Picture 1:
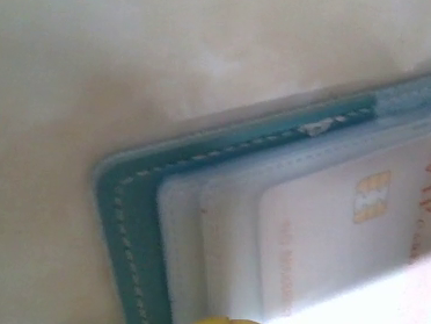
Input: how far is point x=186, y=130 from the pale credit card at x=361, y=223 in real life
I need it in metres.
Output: 0.045
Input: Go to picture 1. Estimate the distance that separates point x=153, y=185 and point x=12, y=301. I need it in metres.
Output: 0.033
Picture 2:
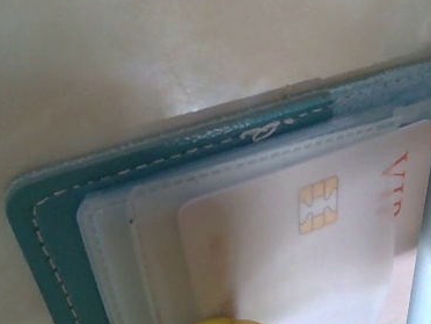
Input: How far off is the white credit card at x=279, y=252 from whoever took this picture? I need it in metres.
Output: 0.088
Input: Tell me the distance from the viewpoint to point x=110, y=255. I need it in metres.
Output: 0.076
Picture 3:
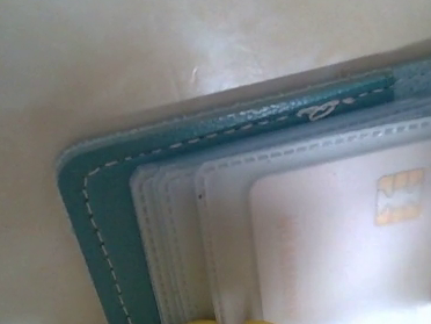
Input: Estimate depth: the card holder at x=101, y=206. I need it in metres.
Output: 0.072
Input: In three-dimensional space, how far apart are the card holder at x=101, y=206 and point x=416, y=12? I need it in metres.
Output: 0.062
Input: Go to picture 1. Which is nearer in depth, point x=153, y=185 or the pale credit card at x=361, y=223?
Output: point x=153, y=185
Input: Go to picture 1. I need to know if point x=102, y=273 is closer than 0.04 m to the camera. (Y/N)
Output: N
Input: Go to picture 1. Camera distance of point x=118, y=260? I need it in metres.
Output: 0.081
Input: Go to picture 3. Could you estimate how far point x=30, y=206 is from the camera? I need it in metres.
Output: 0.071
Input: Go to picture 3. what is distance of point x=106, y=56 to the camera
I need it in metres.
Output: 0.064
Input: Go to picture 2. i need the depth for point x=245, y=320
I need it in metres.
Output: 0.088
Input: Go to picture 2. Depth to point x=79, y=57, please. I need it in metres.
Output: 0.066
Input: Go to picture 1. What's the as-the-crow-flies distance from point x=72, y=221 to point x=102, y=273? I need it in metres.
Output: 0.014
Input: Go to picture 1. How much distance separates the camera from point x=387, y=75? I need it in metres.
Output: 0.095
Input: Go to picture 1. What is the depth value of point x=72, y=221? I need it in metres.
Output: 0.079
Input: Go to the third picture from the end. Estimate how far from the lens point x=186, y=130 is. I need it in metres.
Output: 0.080
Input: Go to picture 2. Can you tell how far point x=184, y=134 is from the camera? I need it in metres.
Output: 0.076
